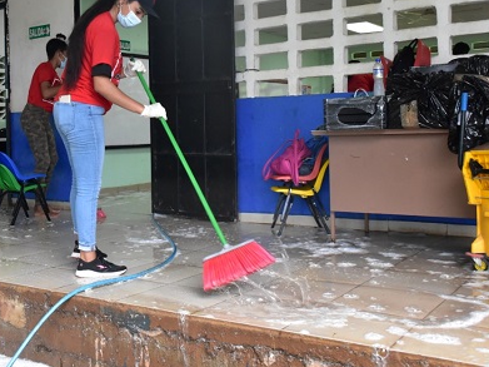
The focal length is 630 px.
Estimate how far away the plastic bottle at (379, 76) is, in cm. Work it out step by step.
Opposite edges: (377, 58), (379, 96)
True span ≈ 23.7 cm
Span in the image = √((379 - 377)² + (96 - 58)²) = 38 px
Distance = focal length × true span / span in the image = 630 × 23.7 / 38 = 392.9 cm
